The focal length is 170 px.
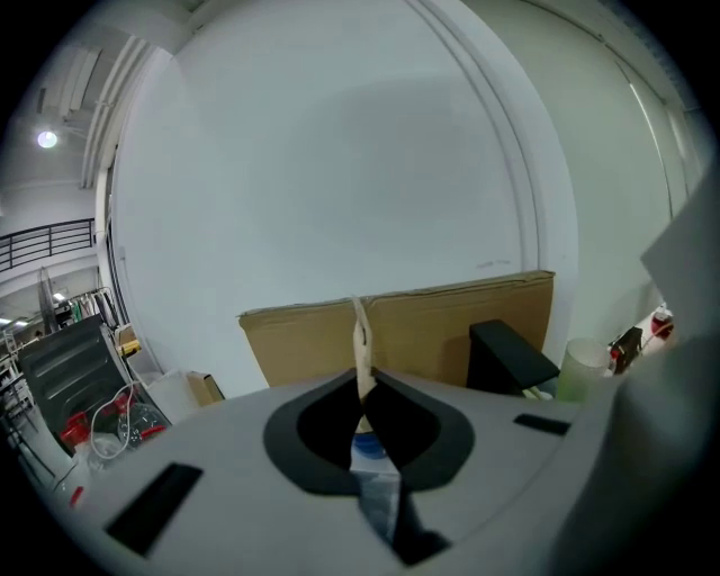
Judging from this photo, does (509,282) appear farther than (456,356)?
No

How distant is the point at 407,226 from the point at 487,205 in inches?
5.31

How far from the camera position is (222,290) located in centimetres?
35.5

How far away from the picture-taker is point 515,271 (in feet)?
0.732

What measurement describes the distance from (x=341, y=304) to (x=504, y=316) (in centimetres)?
26.0

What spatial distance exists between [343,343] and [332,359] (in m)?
0.046

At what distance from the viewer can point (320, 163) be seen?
24.6 centimetres

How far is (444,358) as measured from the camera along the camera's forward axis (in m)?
0.249

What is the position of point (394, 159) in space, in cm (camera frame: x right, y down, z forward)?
(5.2, -20.1, 22.5)

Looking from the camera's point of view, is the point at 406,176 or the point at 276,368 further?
the point at 276,368

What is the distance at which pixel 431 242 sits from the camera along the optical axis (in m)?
0.246

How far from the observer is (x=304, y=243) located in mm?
285

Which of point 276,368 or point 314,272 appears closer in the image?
point 314,272

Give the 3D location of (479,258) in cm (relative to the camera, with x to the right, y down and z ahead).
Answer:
(18.8, -4.7, 23.5)

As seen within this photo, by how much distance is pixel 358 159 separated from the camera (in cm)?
23.5

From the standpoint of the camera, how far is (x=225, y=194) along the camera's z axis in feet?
0.956

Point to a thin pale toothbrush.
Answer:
[360,336]

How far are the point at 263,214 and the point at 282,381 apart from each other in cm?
37.8
